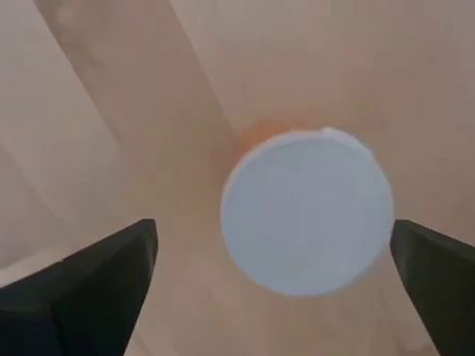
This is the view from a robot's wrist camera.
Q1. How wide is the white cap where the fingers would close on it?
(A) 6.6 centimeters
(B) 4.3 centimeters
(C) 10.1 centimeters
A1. (B) 4.3 centimeters

